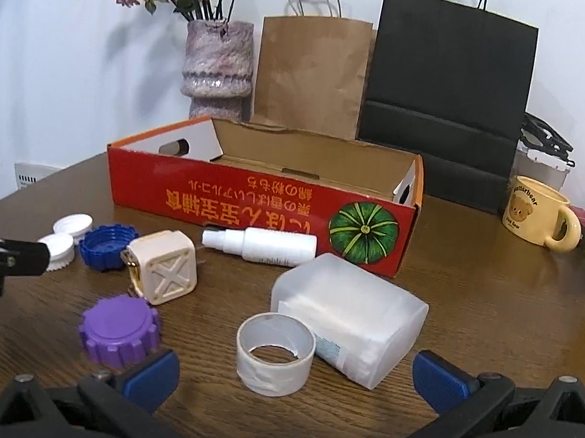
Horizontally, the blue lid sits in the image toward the left.
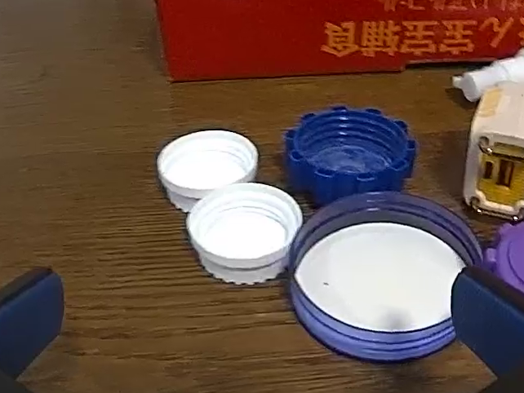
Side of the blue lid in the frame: right.
